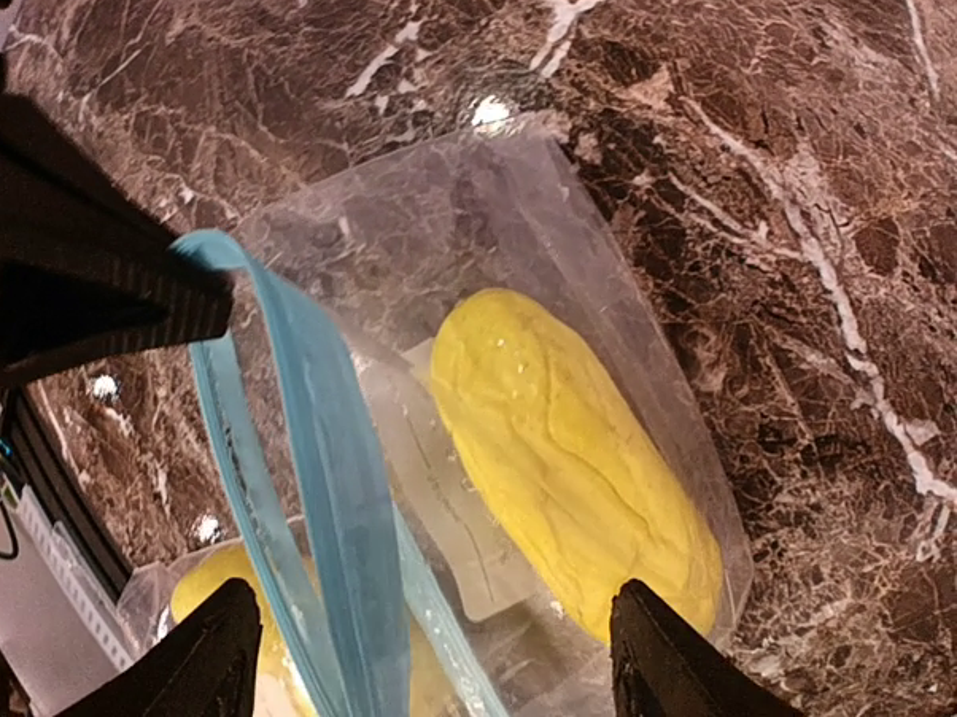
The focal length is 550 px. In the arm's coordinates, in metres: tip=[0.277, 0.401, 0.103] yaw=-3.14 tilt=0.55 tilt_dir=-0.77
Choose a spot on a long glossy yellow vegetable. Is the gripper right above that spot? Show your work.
Long glossy yellow vegetable: pixel (566, 469)
Spot straight below the gripper: (504, 528)
Error right in the image ≈ 0.014 m
Error up in the image ≈ 0.017 m
Image right, in the arm's axes = (cos(yaw), sin(yaw)) = (cos(-3.14), sin(-3.14)) = (-1.000, -0.002)
Image up, in the arm's axes = (-sin(yaw), cos(yaw)) = (0.002, -1.000)
Move = error right × image right + error up × image up = 0.014 × (-1.000, -0.002) + 0.017 × (0.002, -1.000) = (-0.014, -0.017) m
Goal = tip + move = (0.277, 0.401) + (-0.014, -0.017) = (0.263, 0.384) m
Length of the move = √((-0.014)² + (-0.017)²) = 0.022 m
Lined up (within 0.02 m)? 0.022 ≥ 0.02, so no
